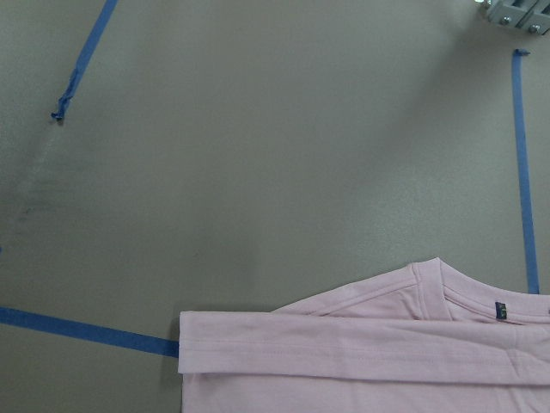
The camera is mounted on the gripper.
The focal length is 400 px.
The scene depth at the surface at column 44, row 174 is thirty centimetres.
The surface at column 475, row 42 lies at roughly forty-one centimetres from the camera.
The surface at column 44, row 174 and the surface at column 475, row 42 sit about forty-two centimetres from each other.
The distance from the camera to the surface at column 470, row 123 exceeds that to the surface at column 169, row 400 by twelve centimetres.
